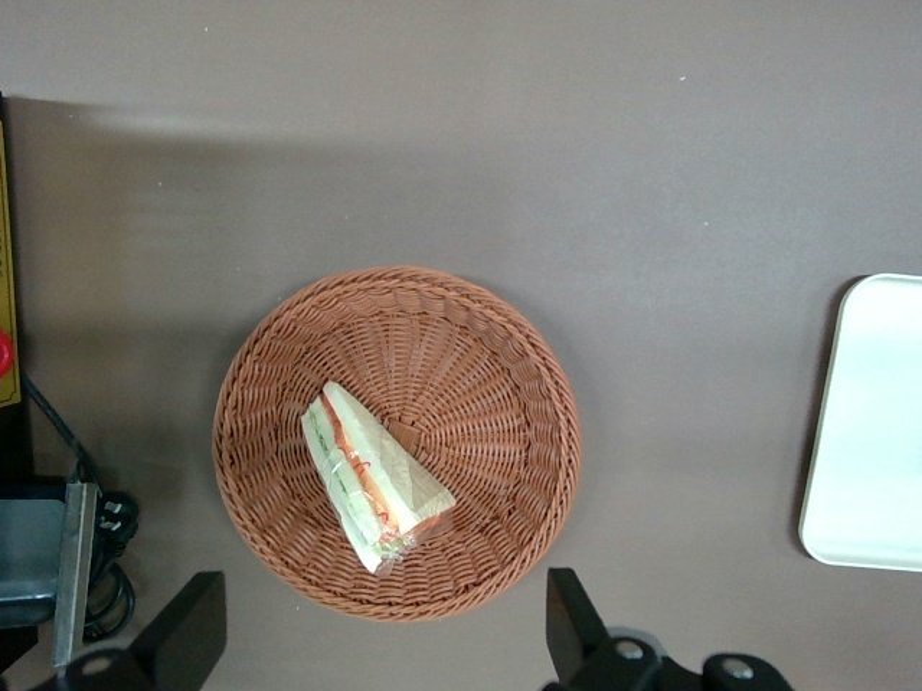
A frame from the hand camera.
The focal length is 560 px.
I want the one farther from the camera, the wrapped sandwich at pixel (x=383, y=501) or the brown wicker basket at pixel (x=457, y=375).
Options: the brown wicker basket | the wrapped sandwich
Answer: the brown wicker basket
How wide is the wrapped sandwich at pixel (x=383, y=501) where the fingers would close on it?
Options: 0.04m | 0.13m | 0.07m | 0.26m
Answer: 0.07m
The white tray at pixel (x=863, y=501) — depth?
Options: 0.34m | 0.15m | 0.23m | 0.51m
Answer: 0.51m
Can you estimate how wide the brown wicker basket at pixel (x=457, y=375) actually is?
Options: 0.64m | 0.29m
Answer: 0.29m
